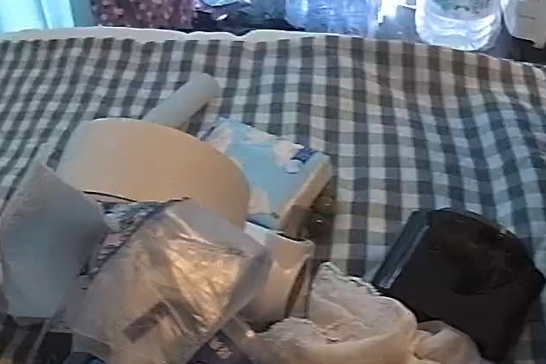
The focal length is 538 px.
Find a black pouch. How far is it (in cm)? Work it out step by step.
Position in the image: (461, 274)
Opposite edges: (396, 238), (528, 313)
Size in the image = √((528 - 396)² + (313 - 238)²) = 152 px
True size ≈ 7.0 cm
Distance from the camera = focal length · true size / size in the image = 538 · 7.0 / 152 = 24.8 cm
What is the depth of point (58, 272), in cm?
17.7
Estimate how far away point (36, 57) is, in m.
0.393
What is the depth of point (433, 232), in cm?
23.9
